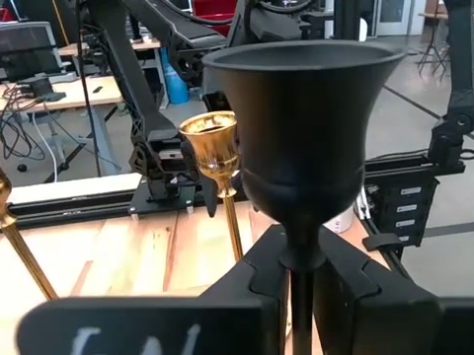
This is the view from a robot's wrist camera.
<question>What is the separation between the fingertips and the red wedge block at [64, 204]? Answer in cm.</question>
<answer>not visible</answer>
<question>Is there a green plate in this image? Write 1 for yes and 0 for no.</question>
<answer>0</answer>
